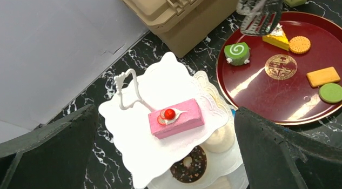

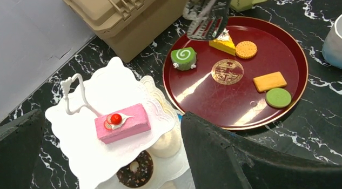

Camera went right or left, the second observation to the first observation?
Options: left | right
left
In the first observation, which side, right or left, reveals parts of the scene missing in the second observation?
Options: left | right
left
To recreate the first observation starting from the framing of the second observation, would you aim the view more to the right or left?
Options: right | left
left
